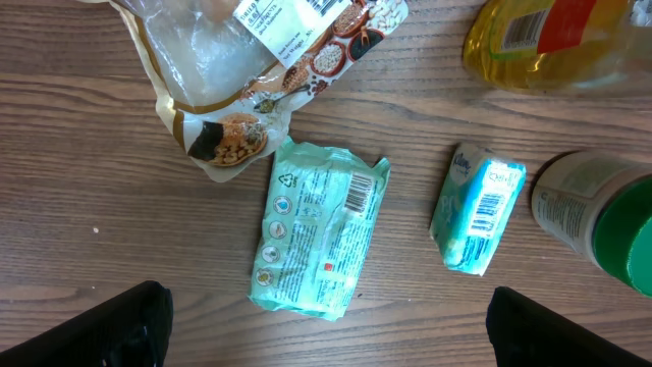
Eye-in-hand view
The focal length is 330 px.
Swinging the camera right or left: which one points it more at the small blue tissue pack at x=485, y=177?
right

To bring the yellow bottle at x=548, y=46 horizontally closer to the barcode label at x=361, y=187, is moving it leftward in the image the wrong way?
no

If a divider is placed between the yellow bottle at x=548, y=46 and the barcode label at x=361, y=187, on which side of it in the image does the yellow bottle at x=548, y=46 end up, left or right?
right

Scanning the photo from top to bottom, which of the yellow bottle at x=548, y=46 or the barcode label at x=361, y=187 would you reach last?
the barcode label

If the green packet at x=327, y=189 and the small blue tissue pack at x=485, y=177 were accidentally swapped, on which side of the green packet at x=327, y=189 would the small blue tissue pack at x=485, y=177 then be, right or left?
left

